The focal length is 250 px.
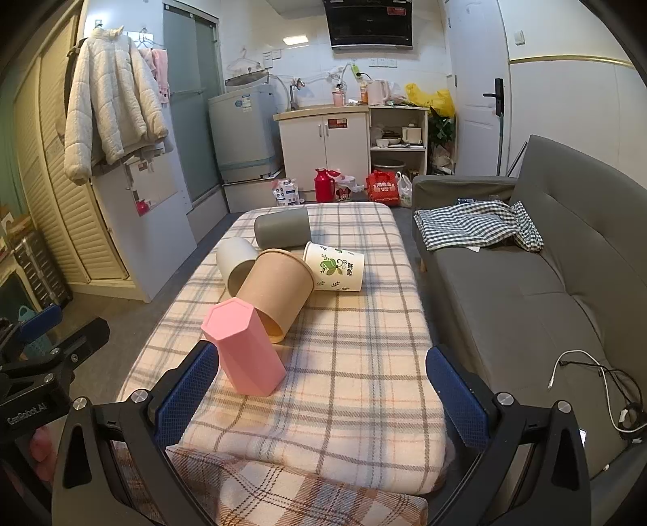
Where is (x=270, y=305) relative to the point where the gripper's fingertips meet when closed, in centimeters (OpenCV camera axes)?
(-5.8, -0.1, 13.3)

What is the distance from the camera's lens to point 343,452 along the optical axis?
0.180m

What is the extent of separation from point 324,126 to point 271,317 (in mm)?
1876

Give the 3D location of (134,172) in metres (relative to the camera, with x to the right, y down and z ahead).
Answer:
(-1.031, -0.542, 0.986)

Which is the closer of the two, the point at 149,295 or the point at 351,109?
the point at 149,295

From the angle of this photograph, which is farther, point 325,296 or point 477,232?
point 477,232

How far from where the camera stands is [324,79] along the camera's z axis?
1.761 meters

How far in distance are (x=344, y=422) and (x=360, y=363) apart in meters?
0.073

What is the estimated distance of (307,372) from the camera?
0.261 meters

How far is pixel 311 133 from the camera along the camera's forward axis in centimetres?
175.7

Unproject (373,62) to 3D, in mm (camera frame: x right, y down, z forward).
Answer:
(442, -1867, 1606)

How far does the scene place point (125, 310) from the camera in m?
1.123

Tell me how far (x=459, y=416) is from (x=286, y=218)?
42.0 cm

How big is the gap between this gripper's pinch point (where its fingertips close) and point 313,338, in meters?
0.177

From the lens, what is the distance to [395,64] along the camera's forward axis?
5.211 ft

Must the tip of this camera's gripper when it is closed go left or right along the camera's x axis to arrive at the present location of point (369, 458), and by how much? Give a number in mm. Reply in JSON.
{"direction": "right", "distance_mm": 39}

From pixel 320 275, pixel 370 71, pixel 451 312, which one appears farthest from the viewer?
pixel 370 71

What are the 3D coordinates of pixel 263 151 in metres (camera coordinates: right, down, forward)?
(-0.490, -0.964, 1.791)

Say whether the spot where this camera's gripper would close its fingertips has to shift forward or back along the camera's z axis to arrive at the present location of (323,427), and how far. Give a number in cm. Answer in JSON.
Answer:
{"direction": "forward", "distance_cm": 7.6}

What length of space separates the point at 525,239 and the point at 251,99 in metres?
1.946

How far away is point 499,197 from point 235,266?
1202 mm

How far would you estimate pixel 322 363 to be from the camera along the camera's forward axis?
269mm

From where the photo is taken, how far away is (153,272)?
121.7 cm

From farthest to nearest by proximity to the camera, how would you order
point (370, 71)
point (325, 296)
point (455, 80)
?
point (370, 71), point (455, 80), point (325, 296)

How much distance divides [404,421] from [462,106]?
2.218 meters

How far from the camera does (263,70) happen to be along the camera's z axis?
5.535 ft

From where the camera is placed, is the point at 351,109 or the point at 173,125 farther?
the point at 351,109
